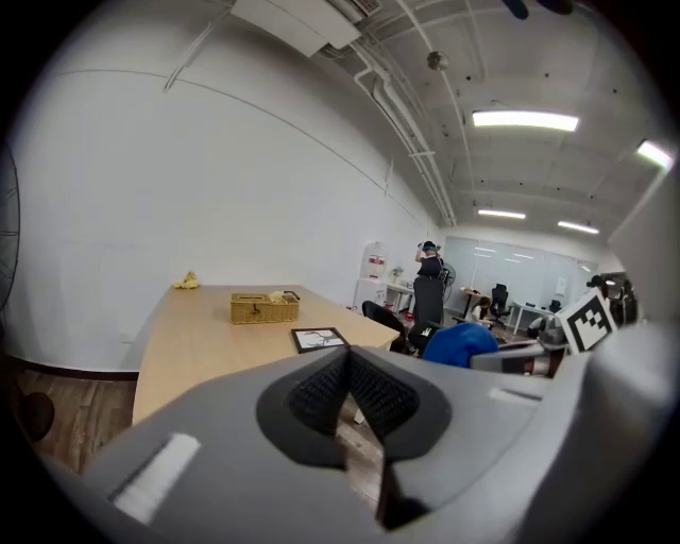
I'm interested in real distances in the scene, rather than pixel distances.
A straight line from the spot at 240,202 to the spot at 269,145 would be 52cm long.
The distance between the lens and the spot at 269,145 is 99cm.
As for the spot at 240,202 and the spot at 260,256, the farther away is the spot at 260,256.
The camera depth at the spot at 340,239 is 174cm.
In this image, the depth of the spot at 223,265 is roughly 96cm.
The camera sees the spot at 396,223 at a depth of 263cm.
